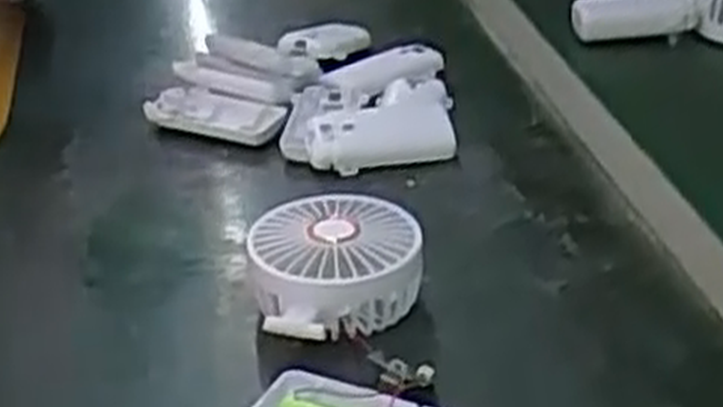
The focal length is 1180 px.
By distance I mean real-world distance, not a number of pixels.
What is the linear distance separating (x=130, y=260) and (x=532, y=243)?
0.741 feet

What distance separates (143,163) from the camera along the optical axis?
2.533 feet

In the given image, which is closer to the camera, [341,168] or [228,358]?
[228,358]

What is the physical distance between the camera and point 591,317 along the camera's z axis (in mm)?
600

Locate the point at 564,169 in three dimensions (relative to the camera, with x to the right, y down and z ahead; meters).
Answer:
(0.126, -0.021, 0.741)

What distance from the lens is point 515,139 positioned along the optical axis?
0.795 metres

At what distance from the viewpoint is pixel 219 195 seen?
2.373 feet

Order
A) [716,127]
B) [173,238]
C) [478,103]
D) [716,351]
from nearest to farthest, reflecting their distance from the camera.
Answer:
[716,351], [173,238], [478,103], [716,127]

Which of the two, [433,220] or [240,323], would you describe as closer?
[240,323]

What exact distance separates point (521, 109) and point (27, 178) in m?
0.338

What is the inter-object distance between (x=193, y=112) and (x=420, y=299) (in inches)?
11.21

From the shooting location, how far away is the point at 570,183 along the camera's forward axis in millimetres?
724

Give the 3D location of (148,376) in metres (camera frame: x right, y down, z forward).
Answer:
(-0.104, 0.084, 0.570)

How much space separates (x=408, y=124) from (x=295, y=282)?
0.758 feet

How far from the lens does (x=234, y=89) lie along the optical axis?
32.33 inches

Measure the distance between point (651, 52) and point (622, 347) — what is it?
0.455m

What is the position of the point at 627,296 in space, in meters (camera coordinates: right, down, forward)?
(0.139, 0.049, 0.620)

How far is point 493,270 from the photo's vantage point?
644mm

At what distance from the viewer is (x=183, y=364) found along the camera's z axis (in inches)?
22.74

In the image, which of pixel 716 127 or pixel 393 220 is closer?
pixel 393 220

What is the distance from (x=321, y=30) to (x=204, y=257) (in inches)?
10.91

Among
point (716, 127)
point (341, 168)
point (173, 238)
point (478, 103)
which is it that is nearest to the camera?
point (173, 238)

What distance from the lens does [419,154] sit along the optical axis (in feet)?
2.509
